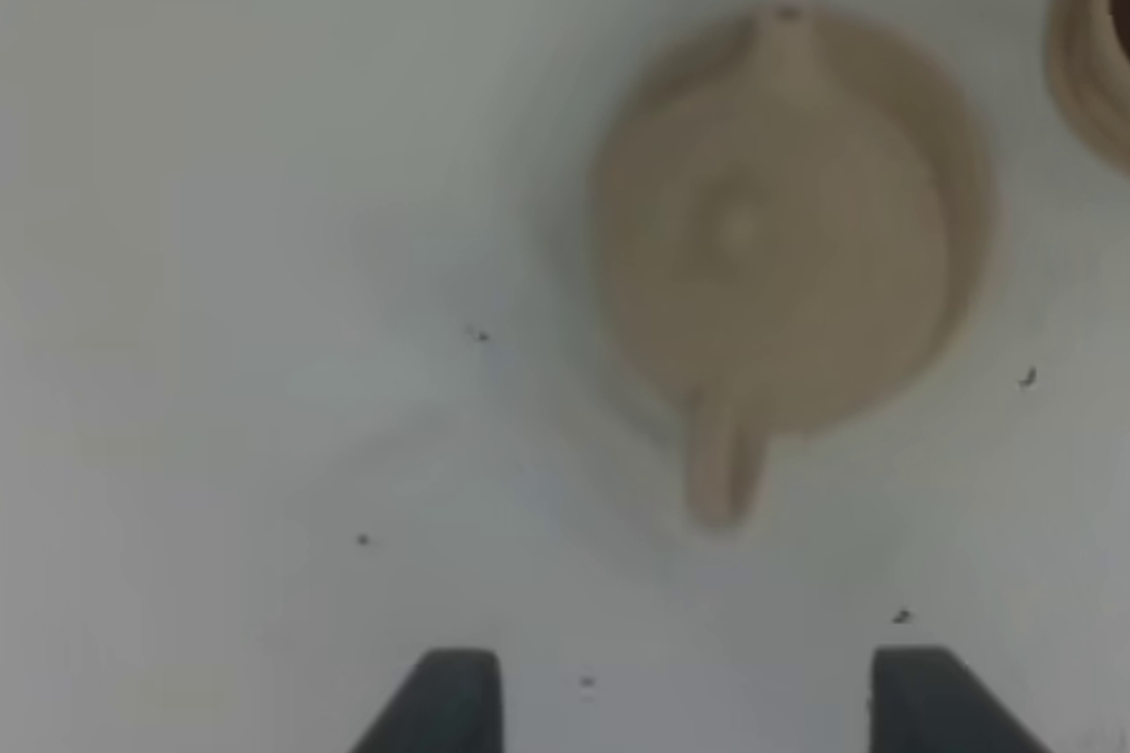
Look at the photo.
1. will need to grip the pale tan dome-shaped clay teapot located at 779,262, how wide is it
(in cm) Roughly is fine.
9 centimeters.
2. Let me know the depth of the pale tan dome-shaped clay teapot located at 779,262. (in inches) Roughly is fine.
14 inches.
